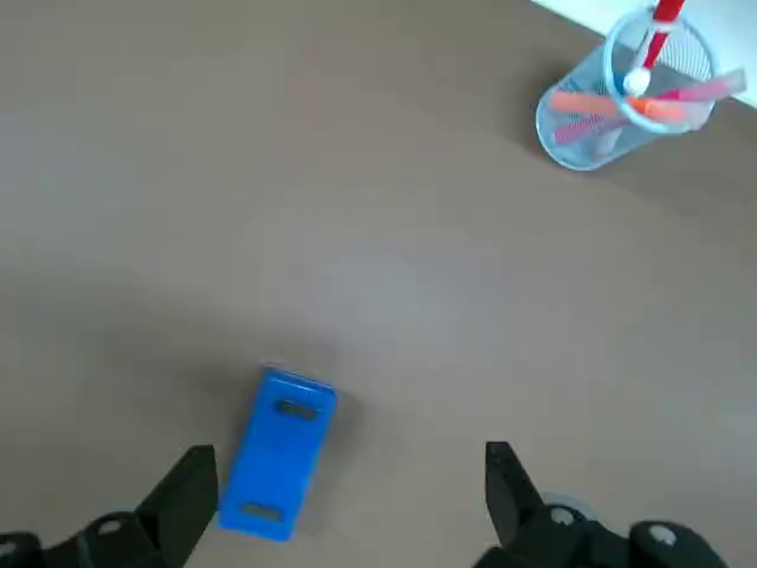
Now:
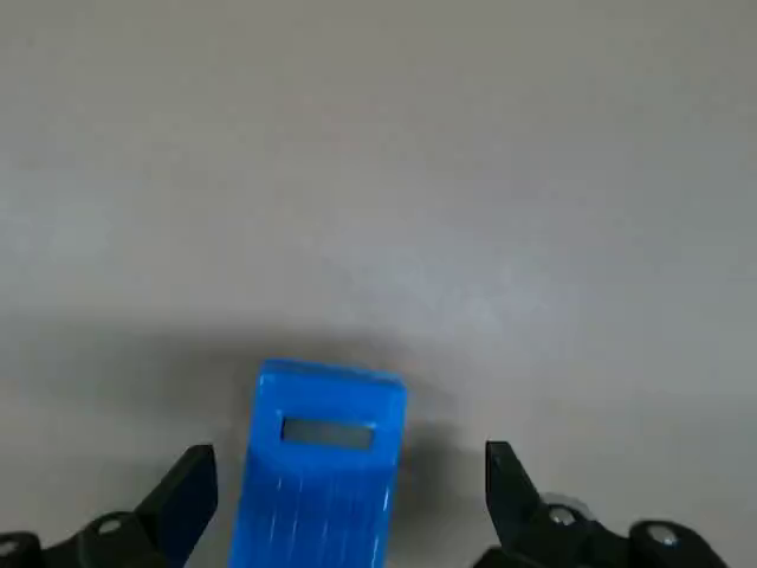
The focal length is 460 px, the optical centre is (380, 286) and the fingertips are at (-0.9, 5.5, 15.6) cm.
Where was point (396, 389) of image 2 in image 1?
[331, 394]
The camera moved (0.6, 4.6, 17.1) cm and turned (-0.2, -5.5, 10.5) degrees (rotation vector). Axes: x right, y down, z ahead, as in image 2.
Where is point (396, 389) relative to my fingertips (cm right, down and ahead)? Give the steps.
In image 1: (331, 394)
Lens distortion: small
Corrected for the turn = (331, 394) rotated by (0.2, 5.5, -10.5) degrees = (395, 395)
Parallax in y = 395 - 389 = 6 px, too small to triangulate
Estimated depth ≈ 15.3 cm
Right of the camera = (x - centre x) * depth / focal length = (396 - 380) * 15.3 / 460 = 0.5 cm
Down from the camera = (y - centre y) * depth / focal length = (389 - 286) * 15.3 / 460 = 3.4 cm
Offset = (right, down, depth) - fingertips = (0.5, 3.4, 15.3) - (-0.9, 5.5, 15.6) = (1.4, -2.1, -0.3) cm
Would closing now pinch that exact spot? no
